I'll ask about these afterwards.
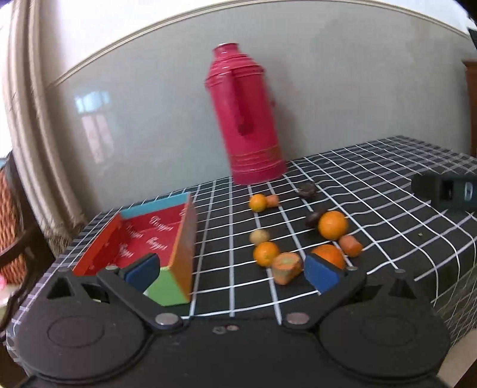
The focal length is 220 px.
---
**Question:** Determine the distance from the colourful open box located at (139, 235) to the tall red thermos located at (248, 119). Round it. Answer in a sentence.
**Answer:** That's roughly 35 centimeters.

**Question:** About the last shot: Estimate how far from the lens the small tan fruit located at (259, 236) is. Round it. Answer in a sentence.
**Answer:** It's about 30 centimeters away.

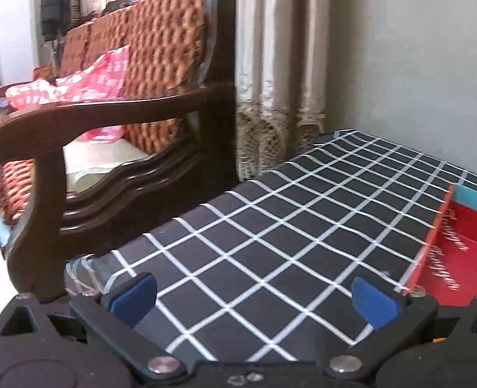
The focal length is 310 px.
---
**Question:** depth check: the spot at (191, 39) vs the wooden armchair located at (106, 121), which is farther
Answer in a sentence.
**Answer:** The spot at (191, 39), it's more distant.

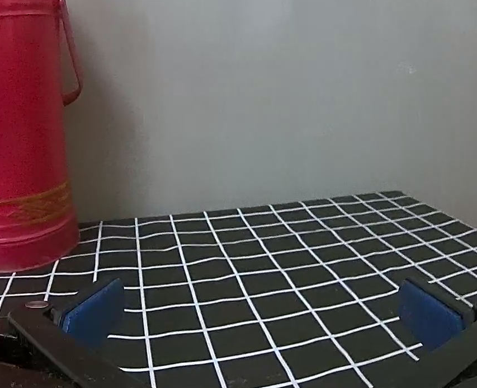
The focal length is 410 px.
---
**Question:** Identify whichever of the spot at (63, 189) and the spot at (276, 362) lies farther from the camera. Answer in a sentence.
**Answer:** The spot at (63, 189) lies farther out.

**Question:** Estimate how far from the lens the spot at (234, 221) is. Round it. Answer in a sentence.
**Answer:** It's 55 centimeters away.

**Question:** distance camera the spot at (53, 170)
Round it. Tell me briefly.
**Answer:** Roughly 42 centimeters from the viewpoint.

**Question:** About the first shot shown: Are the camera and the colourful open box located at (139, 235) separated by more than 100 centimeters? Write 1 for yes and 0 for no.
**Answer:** 0

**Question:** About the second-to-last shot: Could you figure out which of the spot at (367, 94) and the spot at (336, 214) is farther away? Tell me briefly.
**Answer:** Farther: the spot at (367, 94)

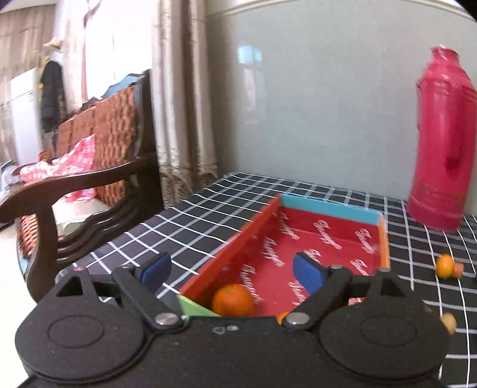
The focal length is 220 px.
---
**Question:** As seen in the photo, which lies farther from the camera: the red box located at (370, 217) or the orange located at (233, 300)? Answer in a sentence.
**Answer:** That's the red box.

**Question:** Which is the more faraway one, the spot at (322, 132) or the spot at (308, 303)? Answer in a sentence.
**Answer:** I'd go with the spot at (322, 132).

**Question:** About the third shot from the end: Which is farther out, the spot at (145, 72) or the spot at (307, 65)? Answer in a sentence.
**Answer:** I'd go with the spot at (145, 72).

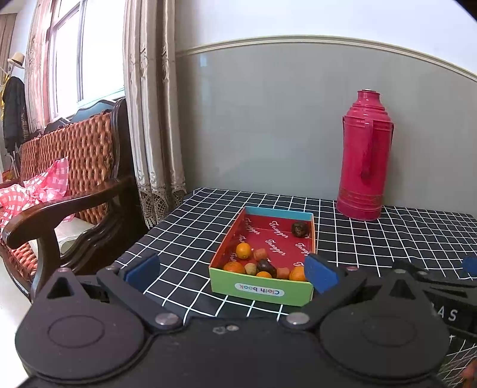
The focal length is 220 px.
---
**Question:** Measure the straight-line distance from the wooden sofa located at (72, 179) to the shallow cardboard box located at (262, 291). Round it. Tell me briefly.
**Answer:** Close to 107 centimeters.

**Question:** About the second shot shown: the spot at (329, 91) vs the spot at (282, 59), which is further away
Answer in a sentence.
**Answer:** That's the spot at (329, 91).

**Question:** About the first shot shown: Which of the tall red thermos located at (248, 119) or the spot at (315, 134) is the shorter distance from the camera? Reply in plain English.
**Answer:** The tall red thermos located at (248, 119), by the look of it.

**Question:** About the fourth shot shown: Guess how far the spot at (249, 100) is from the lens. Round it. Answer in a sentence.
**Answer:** It's about 61 centimeters away.

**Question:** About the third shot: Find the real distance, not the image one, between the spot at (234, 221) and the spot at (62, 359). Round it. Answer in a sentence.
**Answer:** My estimate is 48 centimeters.

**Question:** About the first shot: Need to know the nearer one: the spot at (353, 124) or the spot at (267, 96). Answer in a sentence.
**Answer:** Pretty sure it's the spot at (267, 96).

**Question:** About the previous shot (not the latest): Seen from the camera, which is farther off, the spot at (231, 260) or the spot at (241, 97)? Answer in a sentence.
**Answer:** That's the spot at (241, 97).

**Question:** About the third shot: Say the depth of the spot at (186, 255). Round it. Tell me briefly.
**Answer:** Around 45 centimeters.

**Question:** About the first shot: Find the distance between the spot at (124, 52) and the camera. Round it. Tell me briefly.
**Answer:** 53 centimeters or so.

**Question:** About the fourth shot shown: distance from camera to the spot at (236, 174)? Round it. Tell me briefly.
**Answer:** Estimated at 66 centimeters.

